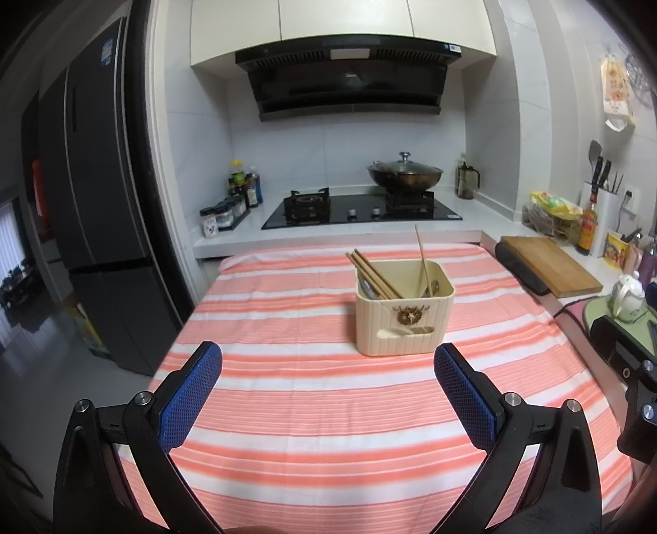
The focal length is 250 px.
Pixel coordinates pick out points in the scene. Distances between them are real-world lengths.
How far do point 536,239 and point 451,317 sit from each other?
1.581 feet

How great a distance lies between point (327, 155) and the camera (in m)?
1.202

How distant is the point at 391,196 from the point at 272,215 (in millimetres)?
498

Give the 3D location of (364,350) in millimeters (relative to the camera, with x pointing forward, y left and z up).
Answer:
(424, -66, -137)

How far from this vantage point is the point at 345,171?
1.240 metres

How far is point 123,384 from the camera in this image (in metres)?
1.144

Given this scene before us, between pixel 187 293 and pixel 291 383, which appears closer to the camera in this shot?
pixel 291 383

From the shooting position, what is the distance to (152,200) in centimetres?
66.6

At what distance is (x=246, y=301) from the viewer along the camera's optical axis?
1.974 ft

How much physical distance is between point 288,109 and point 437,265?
3.291 ft

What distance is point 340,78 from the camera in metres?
0.860

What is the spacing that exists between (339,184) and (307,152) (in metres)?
0.241

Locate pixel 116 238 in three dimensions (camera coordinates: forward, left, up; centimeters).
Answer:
(75.1, 84.1, 13.6)

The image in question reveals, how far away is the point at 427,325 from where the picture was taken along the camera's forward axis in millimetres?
380

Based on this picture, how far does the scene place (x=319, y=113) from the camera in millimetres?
1057

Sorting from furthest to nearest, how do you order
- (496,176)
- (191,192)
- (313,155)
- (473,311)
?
1. (313,155)
2. (496,176)
3. (191,192)
4. (473,311)

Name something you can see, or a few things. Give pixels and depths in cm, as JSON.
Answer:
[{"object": "holder", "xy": [404, 320], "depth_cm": 37.7}]

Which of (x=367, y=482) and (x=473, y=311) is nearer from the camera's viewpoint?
(x=367, y=482)
